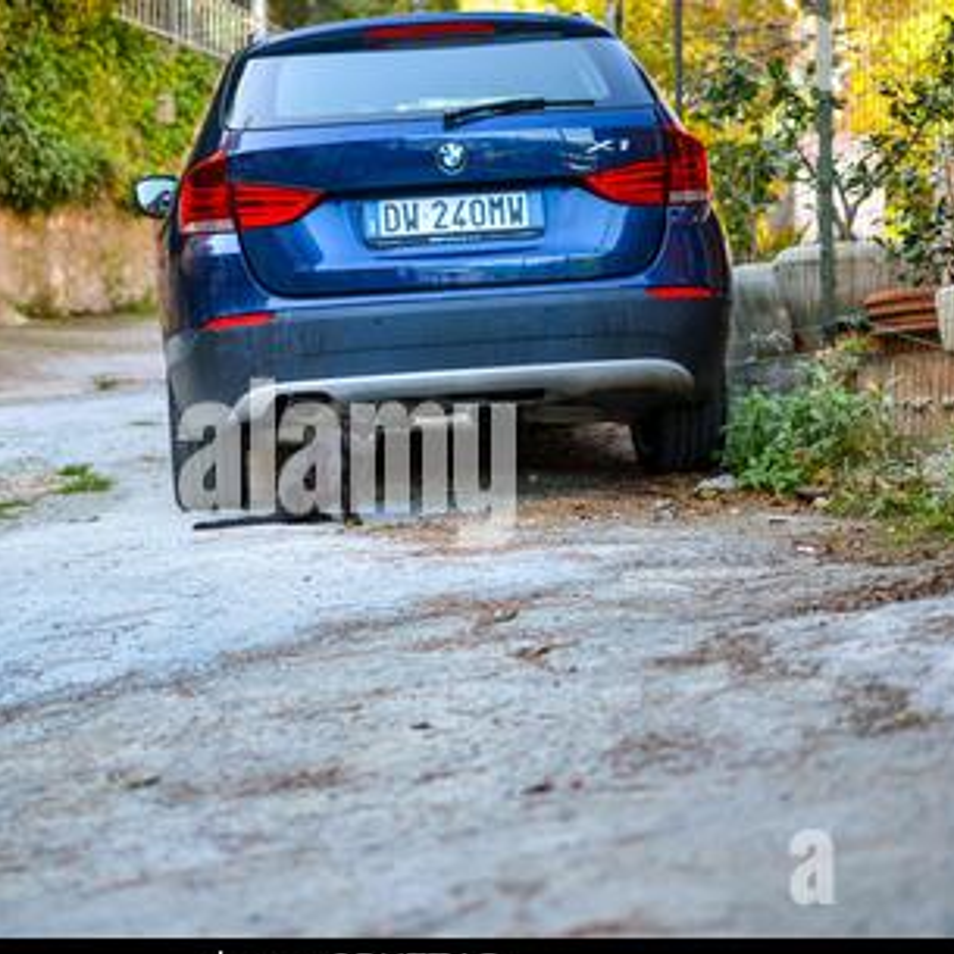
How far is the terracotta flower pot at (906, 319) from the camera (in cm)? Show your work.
Endpoints: (865, 318), (938, 318)
Actual size ≈ 30.1 cm
Size in pixels = 938 − 865 = 73 px
Focal length ≈ 1770 px
Distance = focal length × actual size / size in pixels = 1770 × 30.1 / 73 = 729.8 cm
